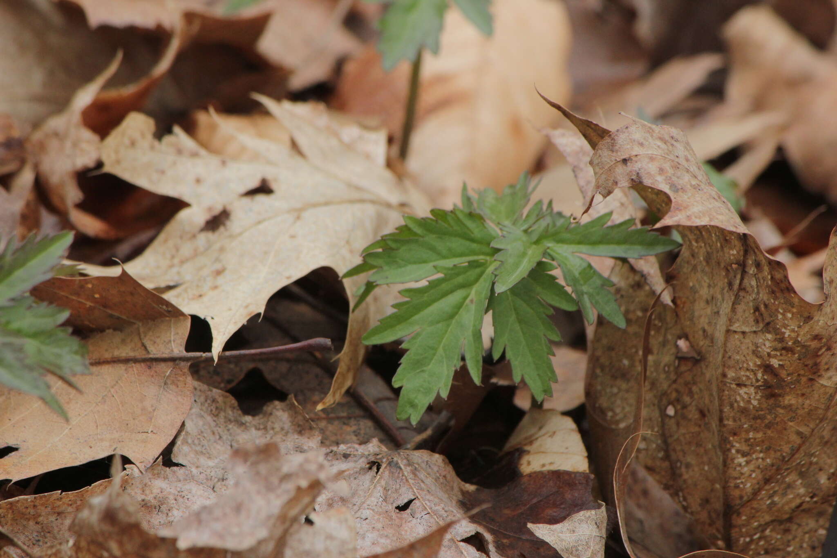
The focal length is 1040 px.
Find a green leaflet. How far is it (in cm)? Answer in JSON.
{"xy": [493, 281], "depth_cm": 25.5}
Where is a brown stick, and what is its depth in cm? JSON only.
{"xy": [224, 354], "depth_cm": 26.3}
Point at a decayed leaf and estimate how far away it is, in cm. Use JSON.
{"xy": [260, 221], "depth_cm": 30.1}
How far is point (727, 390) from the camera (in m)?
0.253
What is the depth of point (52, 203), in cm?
33.7
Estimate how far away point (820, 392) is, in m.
0.244
